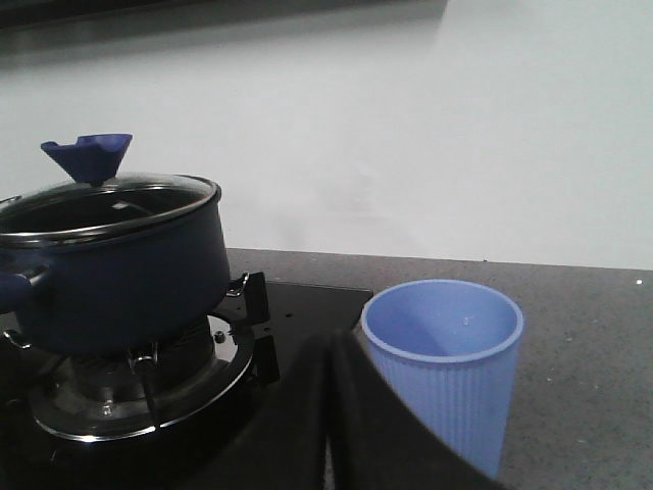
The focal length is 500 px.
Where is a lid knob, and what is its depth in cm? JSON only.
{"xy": [92, 160], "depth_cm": 34.9}
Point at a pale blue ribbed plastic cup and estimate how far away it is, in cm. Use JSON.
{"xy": [443, 336], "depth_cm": 30.2}
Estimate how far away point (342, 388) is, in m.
0.09
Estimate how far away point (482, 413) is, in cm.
23.8
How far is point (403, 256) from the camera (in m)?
0.60
